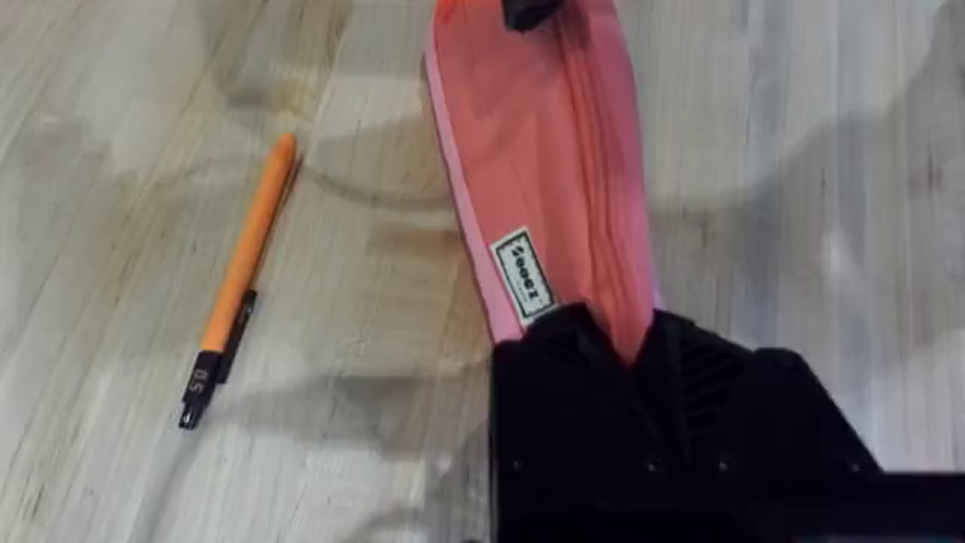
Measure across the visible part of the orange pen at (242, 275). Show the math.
True span ≈ 14.5 cm
Opposite edges: (188, 429), (293, 135)
Span in pixels = √((293 − 188)² + (429 − 135)²) = 312 px
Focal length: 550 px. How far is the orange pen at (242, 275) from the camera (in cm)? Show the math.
Depth = focal length × true span / span in pixels = 550 × 14.5 / 312 = 25.6 cm
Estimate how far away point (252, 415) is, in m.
0.24
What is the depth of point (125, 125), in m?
0.28
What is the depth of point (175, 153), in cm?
27.4
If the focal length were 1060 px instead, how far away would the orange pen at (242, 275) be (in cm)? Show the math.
Depth = focal length × true span / span in pixels = 1060 × 14.5 / 312 = 49.3 cm
